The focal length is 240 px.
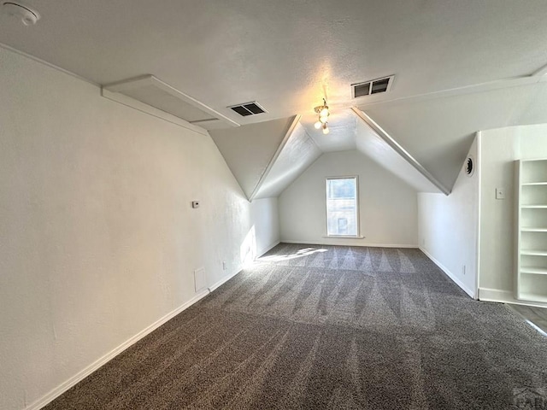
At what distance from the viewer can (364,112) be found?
2.92 meters

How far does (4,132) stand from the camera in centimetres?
152

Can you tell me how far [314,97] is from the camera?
2.51m

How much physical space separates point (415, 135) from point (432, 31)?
1802 millimetres

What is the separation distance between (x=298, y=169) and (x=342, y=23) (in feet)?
14.6

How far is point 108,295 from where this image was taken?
6.97ft

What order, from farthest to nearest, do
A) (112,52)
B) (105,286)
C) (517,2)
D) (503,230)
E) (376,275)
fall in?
(376,275), (503,230), (105,286), (112,52), (517,2)

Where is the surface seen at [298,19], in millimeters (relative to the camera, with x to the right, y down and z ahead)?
(144, -1059, 1351)

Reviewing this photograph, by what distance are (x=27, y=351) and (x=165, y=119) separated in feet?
7.72

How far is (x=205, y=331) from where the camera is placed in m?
2.48

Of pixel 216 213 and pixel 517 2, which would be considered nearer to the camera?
pixel 517 2

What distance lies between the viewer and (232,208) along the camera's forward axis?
431 cm

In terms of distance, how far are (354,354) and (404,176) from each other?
12.9 ft

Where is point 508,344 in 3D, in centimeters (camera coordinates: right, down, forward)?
(206, 123, 209)

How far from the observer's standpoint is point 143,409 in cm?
158

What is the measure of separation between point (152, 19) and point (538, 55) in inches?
107

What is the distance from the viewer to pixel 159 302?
265 cm

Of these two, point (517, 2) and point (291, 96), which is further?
point (291, 96)

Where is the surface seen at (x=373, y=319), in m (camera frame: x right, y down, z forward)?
(1.09, 1.25, 2.61)

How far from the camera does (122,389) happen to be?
1768mm

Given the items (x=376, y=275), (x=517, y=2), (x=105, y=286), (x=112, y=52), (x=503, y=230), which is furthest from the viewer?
(x=376, y=275)

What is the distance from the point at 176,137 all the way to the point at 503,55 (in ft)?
10.5

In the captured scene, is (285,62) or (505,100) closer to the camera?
(285,62)
